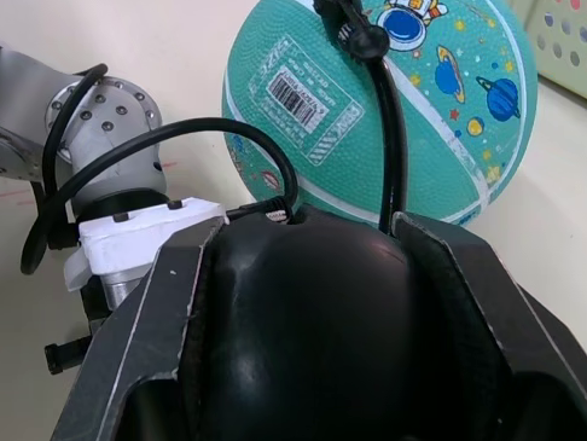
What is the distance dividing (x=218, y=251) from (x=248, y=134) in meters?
0.15

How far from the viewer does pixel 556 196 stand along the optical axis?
15.34 inches

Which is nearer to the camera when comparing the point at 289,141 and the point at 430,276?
the point at 430,276

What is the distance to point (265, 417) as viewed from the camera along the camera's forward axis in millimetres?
64

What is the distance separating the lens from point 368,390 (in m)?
0.07

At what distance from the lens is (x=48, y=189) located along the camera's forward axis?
0.725 feet

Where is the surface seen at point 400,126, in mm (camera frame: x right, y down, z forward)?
(38, -34, 171)

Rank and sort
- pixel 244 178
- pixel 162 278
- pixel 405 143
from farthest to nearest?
pixel 244 178 > pixel 405 143 > pixel 162 278

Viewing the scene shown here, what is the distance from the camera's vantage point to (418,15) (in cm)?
21.7

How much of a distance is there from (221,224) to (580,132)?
1.579 feet

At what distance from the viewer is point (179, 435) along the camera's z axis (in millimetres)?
62

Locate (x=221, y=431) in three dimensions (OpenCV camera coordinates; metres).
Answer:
(-0.010, 0.029, 0.065)

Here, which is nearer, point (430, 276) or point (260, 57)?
point (430, 276)

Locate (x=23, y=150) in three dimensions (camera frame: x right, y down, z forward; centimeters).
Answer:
(-14.0, -3.6, 23.4)

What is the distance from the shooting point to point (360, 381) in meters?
0.07

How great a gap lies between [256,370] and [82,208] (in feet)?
0.58

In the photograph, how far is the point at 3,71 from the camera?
0.717 ft

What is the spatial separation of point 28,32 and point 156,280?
16.35 inches

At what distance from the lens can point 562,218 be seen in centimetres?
37.3

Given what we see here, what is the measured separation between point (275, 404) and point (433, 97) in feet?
0.60

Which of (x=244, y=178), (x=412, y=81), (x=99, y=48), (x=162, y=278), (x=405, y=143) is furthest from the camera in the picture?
(x=99, y=48)

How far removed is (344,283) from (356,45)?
0.437 feet
